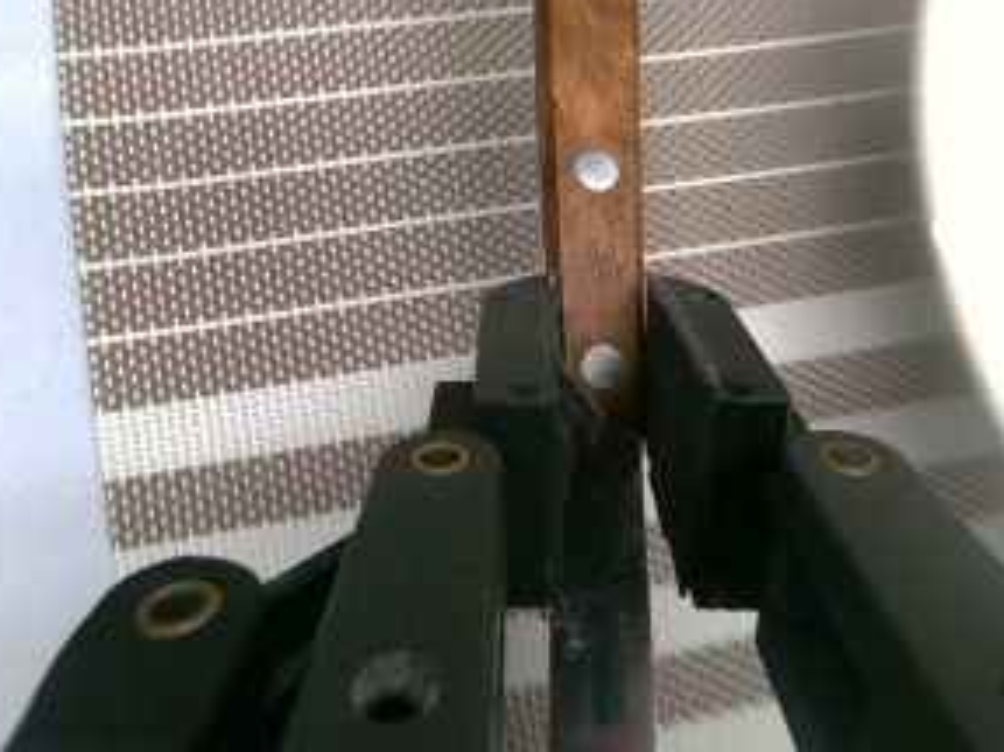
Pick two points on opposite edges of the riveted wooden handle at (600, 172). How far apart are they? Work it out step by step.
Real size ≈ 1.3 cm
Endpoints: (543, 174), (637, 171)
Apparent size = sqrt((637 - 543)^2 + (174 - 171)^2) = 94 px
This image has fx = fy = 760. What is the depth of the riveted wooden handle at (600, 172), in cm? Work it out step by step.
Depth = focal length * real size / apparent size = 760 * 1.3 / 94 = 10.5 cm
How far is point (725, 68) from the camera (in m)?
0.15
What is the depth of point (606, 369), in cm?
9.9
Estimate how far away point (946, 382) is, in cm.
14.2
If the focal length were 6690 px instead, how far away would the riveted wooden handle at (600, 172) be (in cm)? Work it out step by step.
Depth = focal length * real size / apparent size = 6690 * 1.3 / 94 = 92.5 cm
